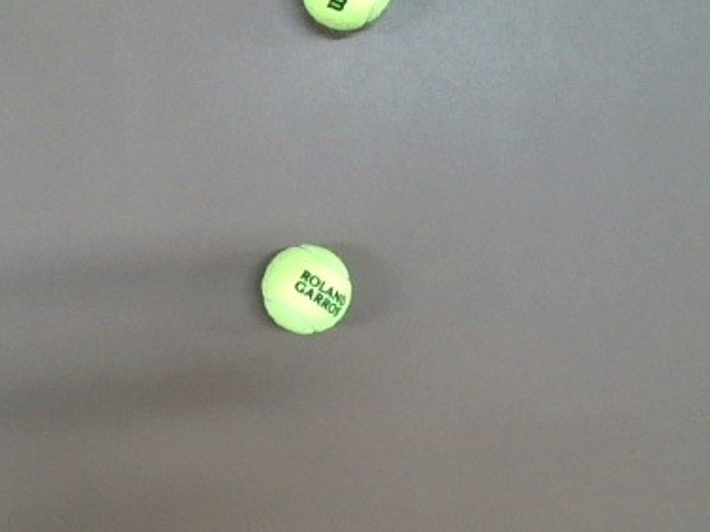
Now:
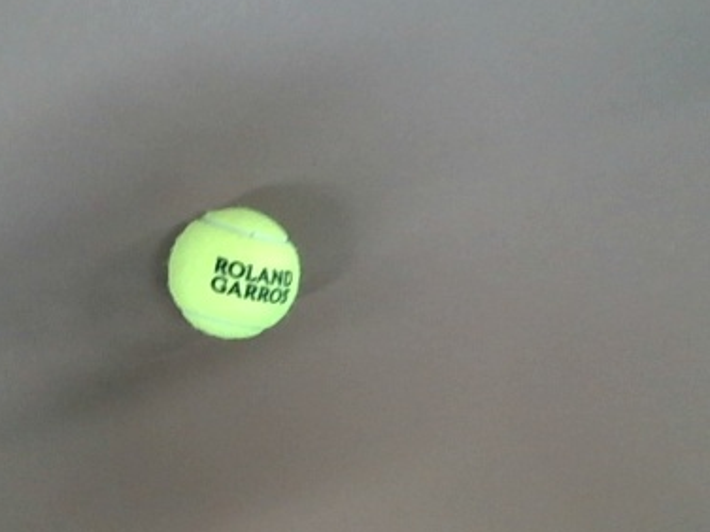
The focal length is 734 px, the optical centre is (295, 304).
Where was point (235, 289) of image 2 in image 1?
[309, 293]
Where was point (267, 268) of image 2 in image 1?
[333, 288]
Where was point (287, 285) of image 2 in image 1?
[341, 305]
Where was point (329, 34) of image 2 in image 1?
[415, 160]
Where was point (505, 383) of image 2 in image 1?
[462, 437]
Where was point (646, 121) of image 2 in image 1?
[602, 280]
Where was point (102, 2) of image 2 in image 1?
[285, 97]
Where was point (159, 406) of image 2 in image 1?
[217, 372]
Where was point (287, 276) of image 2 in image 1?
[343, 299]
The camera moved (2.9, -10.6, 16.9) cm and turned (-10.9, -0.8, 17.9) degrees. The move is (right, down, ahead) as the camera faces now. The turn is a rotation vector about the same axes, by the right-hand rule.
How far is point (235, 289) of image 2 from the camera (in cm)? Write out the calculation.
Match in image 1: (309, 293)
Lens distortion: small
Without the rotation = (309, 293) rotated by (10.9, 0.8, -17.9) degrees = (293, 148)
Disparity in y = 148 − 289 = -141 px
Pixels from centre = 148 − 304 = -156 px
Depth = (focal length × move down − pixels from centre × move ahead) ÷ disparity = (734 × (-10.6) − (-156) × 16.9) ÷ (-141) = (-7780.4 − (-2636.4)) ÷ (-141) = -5144 ÷ (-141) = 36.5 cm
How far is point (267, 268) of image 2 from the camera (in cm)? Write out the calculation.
Match in image 1: (333, 288)
Lens distortion: small
Without the rotation = (333, 288) rotated by (10.9, 0.8, -17.9) degrees = (315, 135)
Disparity in y = 135 − 268 = -133 px
Pixels from centre = 135 − 304 = -169 px
Depth = (focal length × move down − pixels from centre × move ahead) ÷ disparity = (734 × (-10.6) − (-169) × 16.9) ÷ (-133) = (-7780.4 − (-2856.1)) ÷ (-133) = -4924.3 ÷ (-133) = 37.0 cm
